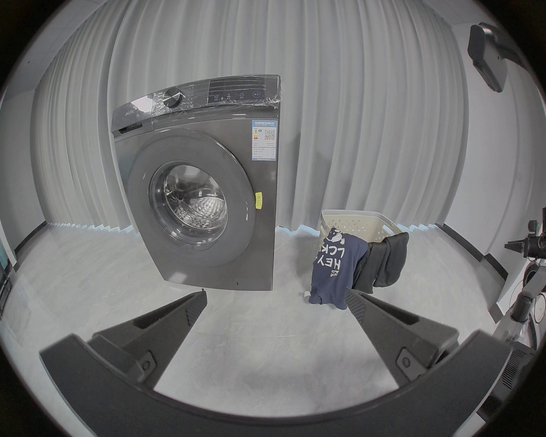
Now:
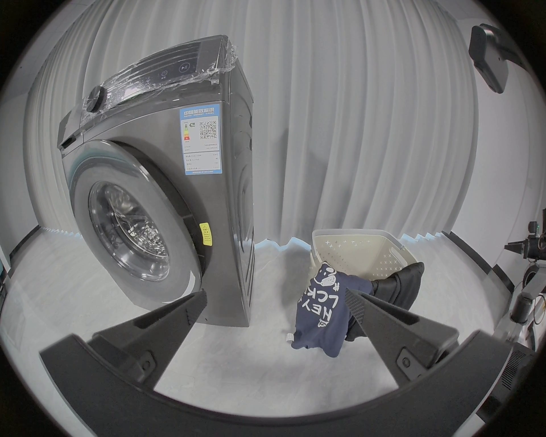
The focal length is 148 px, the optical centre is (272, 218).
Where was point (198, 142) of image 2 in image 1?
[262, 141]
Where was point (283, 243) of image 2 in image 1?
[293, 229]
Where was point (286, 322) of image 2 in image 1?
[302, 287]
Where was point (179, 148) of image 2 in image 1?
[249, 143]
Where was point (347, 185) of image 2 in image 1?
[347, 179]
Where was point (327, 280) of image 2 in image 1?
[336, 237]
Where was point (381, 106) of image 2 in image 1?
[375, 113]
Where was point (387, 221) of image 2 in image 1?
[382, 211]
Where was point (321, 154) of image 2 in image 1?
[326, 153]
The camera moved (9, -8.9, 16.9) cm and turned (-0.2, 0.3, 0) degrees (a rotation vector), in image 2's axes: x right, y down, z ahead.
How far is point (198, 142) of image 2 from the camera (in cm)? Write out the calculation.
In image 1: (262, 141)
Lens distortion: too large to triangulate
Depth ≈ 20.4 cm
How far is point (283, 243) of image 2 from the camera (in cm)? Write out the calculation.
In image 1: (293, 229)
Lens distortion: small
Without the rotation = (293, 229) rotated by (0.2, -0.3, 0) degrees = (292, 228)
Disparity in y = 228 - 243 = -15 px
Pixels from centre = 228 - 218 = 10 px
Depth = (focal length × move down - pixels from centre × move ahead) / disparity = (148 × (-8.9) - 10 × 16.9) / (-15) = (-1317.2 - 169) / (-15) = -1486.2 / (-15) = 99.1 cm
